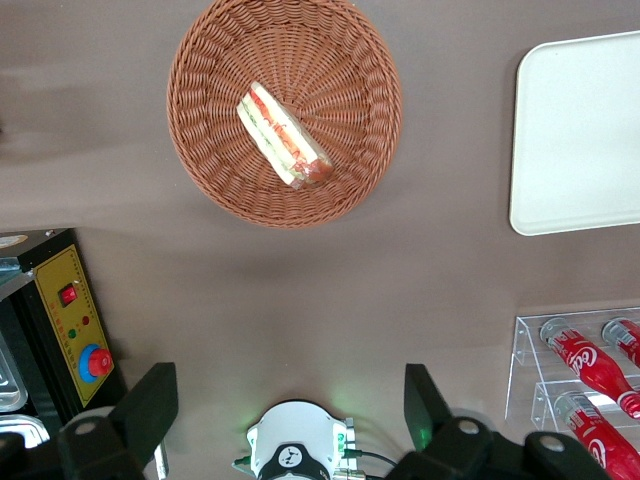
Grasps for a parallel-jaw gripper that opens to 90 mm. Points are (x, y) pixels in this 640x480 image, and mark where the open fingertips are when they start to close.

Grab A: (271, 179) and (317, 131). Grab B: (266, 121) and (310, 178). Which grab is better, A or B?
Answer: A

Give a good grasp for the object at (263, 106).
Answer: [[262, 172], [317, 128]]

